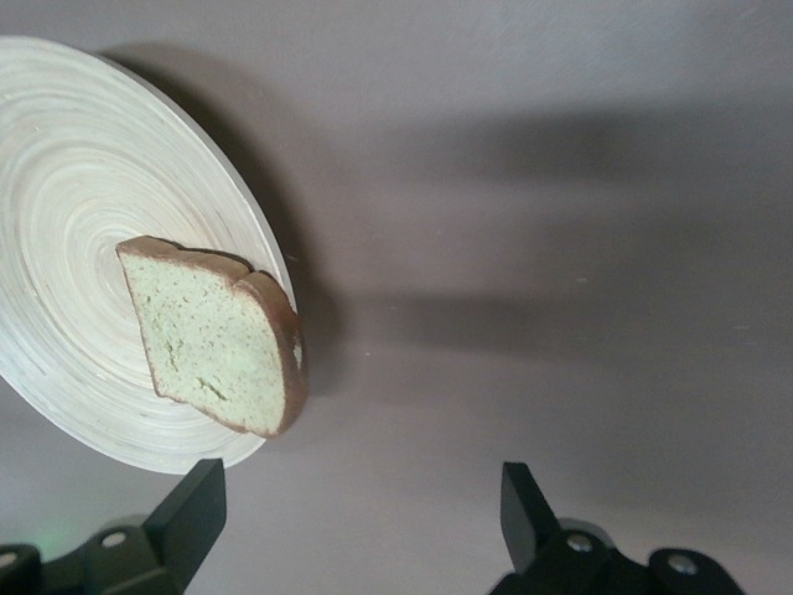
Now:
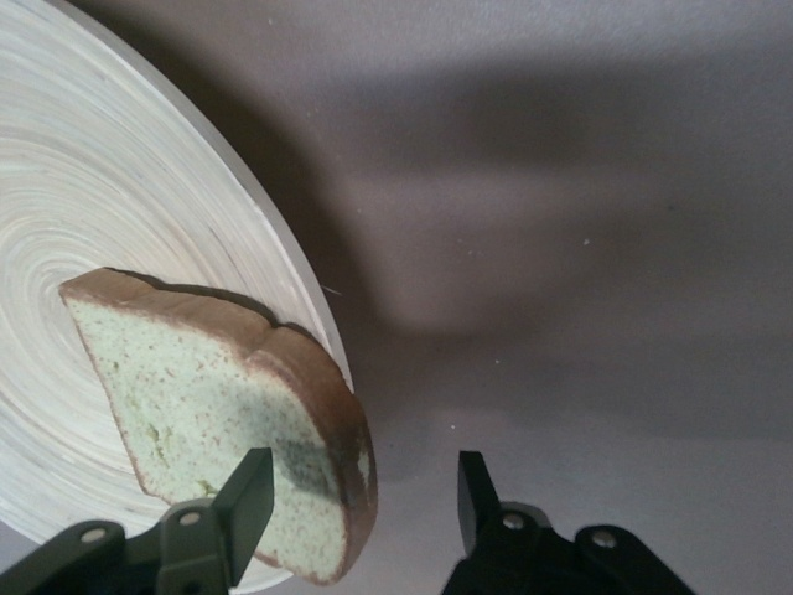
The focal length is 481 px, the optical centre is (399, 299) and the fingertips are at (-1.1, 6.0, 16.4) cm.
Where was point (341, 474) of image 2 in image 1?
[283, 354]
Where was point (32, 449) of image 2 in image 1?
[75, 368]
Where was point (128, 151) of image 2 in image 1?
[171, 163]
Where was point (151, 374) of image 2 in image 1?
[173, 302]
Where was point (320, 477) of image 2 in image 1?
[271, 358]
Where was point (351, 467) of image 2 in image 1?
[289, 352]
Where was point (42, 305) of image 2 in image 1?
[97, 261]
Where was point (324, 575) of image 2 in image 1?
[272, 430]
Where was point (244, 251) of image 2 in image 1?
[236, 226]
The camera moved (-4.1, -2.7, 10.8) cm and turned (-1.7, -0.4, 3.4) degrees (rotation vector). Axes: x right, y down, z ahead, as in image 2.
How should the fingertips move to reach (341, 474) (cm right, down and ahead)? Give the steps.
Match in image 1: (283, 354)
Lens distortion: small
Without the rotation = (283, 354) rotated by (1.7, 0.4, -3.4) degrees = (290, 346)
Disparity in y = 346 − 474 = -128 px
Pixels from centre = 346 − 299 = 47 px
Depth = (focal length × move down − pixels from centre × move ahead) ÷ disparity = (481 × (-2.7) − 47 × 10.8) ÷ (-128) = (-1298.7 − 507.6) ÷ (-128) = -1806.3 ÷ (-128) = 14.1 cm
Right of the camera = (x − centre x) × depth ÷ focal length = (341 − 399) × 14.1 ÷ 481 = -1.7 cm
Down from the camera = (y − centre y) × depth ÷ focal length = (474 − 299) × 14.1 ÷ 481 = 5.1 cm
Offset = (right, down, depth) − fingertips = (-1.7, 5.1, 14.1) − (-1.1, 6.0, 16.4) = (-0.6, -0.9, -2.3) cm
Would closing now pinch that exact spot? maybe
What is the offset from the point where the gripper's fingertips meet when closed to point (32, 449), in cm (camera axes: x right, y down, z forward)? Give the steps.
Match in image 1: (75, 368)
Lens distortion: small
Without the rotation = (75, 368) rotated by (1.7, 0.4, -3.4) degrees = (85, 372)
Disparity in y = 372 − 449 = -77 px
Pixels from centre = 372 − 299 = 73 px
Depth = (focal length × move down − pixels from centre × move ahead) ÷ disparity = (481 × (-2.7) − 73 × 10.8) ÷ (-77) = (-1298.7 − 788.4) ÷ (-77) = -2087.1 ÷ (-77) = 27.1 cm
Right of the camera ≈ -20.9 cm
Down from the camera ≈ 8.6 cm
Offset = (right, down, depth) − fingertips = (-20.9, 8.6, 27.1) − (-1.1, 6.0, 16.4) = (-19.8, 2.6, 10.7) cm
Would closing now pinch that exact spot? no
